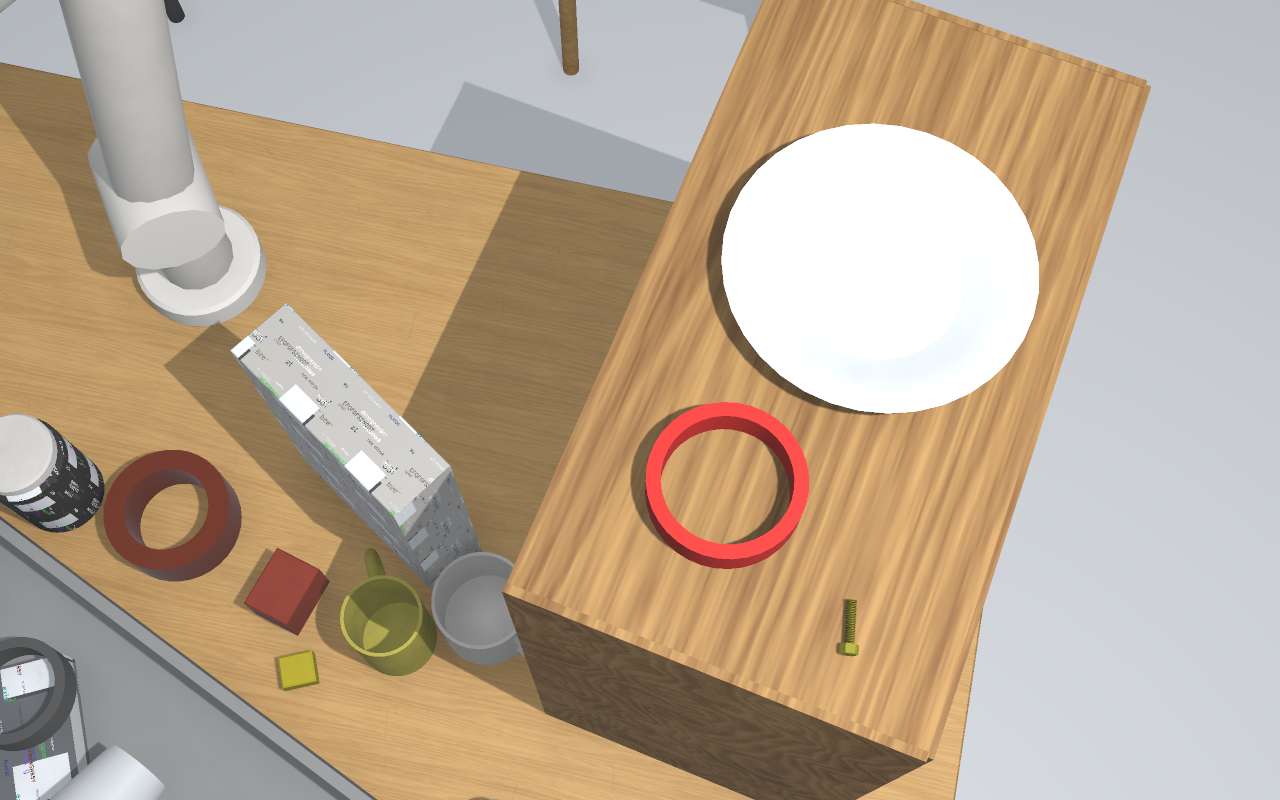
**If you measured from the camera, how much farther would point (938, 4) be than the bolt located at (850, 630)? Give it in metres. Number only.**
1.74

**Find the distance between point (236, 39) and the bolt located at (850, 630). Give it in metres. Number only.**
2.03

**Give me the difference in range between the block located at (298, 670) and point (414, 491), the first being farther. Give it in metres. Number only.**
0.23

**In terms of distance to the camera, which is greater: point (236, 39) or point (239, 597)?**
point (236, 39)

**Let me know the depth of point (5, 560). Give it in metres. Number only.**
1.35

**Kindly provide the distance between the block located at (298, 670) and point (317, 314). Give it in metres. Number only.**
0.36

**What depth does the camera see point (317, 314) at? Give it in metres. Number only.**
1.44

